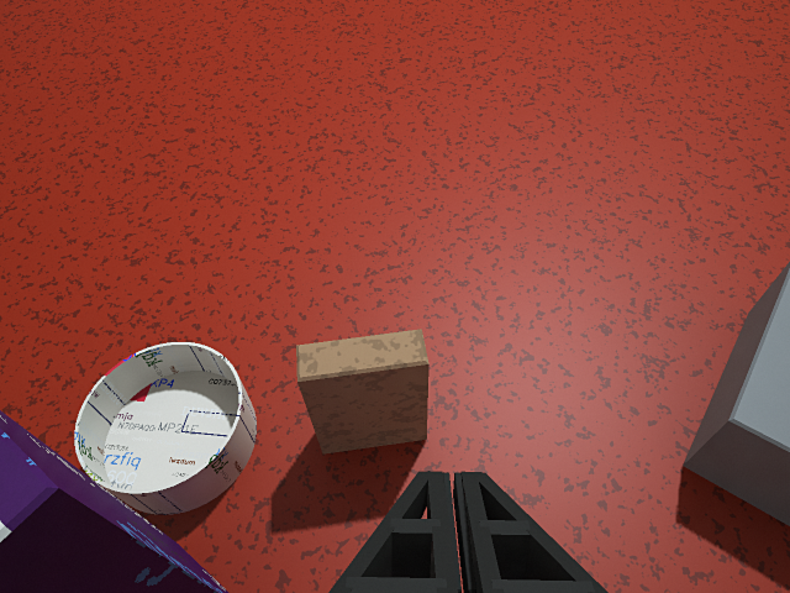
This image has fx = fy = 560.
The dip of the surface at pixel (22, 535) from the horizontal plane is 90 degrees.
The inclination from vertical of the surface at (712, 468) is 0 degrees.
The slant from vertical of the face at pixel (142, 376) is 1 degree.
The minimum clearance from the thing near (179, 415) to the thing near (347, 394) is 2.2cm.
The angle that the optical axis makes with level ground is 52 degrees.
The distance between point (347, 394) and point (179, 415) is 7.3cm.
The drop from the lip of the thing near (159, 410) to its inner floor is 1.7cm.
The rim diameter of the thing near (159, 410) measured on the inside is 5.0cm.
